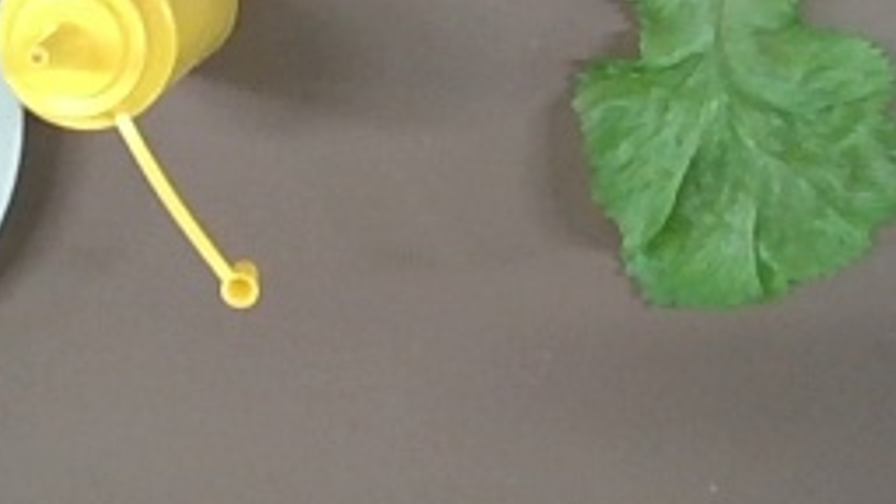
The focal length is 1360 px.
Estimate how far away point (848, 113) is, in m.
0.471
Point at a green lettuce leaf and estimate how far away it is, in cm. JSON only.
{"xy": [740, 138], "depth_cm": 47.5}
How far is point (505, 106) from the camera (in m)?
0.488
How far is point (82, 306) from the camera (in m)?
0.506
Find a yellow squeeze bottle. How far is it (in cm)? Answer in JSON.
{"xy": [103, 22], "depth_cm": 33.5}
